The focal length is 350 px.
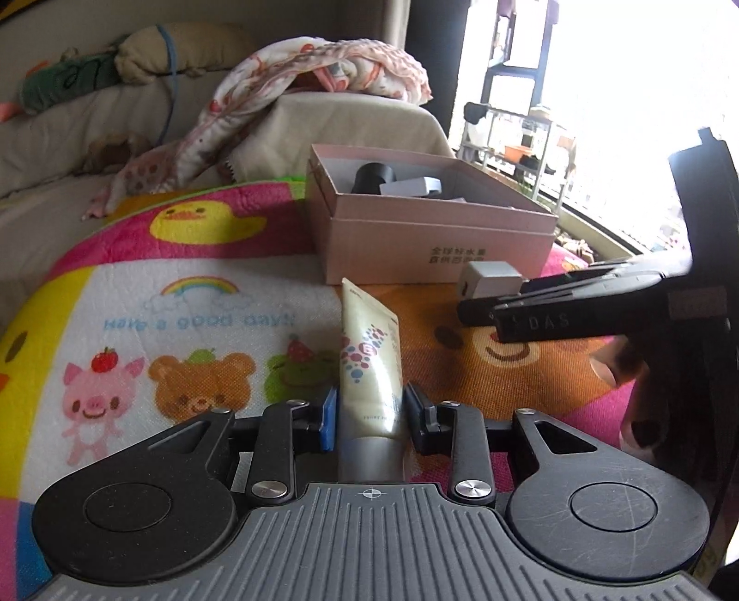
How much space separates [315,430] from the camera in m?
0.10

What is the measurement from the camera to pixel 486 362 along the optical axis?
20.1 cm

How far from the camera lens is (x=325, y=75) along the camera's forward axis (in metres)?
0.43

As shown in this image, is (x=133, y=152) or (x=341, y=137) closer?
(x=341, y=137)

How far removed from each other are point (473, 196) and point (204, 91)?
0.89 metres

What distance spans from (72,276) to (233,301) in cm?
15.3

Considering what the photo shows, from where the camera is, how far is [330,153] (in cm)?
36.8

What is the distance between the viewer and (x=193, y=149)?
42.7cm

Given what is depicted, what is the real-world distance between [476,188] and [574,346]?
225 millimetres

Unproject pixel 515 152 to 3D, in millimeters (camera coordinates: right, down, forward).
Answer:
(1009, -1056, 2086)

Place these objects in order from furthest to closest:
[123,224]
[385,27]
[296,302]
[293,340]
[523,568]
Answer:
[385,27]
[123,224]
[296,302]
[293,340]
[523,568]

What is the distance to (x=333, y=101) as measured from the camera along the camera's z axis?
0.43 m

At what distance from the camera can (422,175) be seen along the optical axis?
40.7 cm

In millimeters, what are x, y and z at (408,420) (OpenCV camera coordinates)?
(14, 42, 121)

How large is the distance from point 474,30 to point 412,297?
3519 mm

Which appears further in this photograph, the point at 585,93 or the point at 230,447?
the point at 585,93

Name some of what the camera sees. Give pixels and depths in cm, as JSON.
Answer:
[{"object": "cream tube", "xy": [369, 364], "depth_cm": 13.8}]

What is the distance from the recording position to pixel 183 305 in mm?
199
